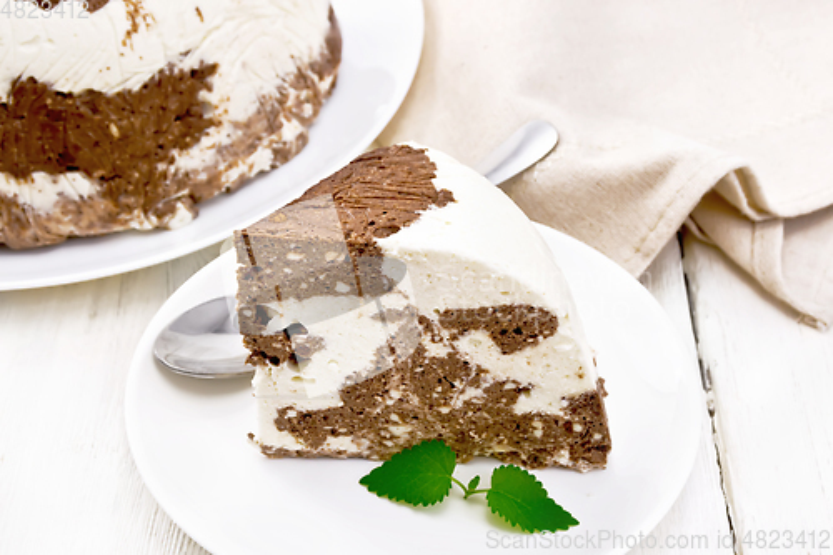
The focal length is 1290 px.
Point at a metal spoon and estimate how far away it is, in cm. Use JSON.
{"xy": [220, 324], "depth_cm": 36.7}
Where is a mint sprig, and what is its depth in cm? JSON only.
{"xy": [437, 480], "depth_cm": 32.3}
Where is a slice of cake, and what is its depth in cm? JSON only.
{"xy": [415, 322], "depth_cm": 33.1}
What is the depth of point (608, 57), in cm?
44.6
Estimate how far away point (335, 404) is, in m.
0.345
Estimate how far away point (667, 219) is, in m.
0.395
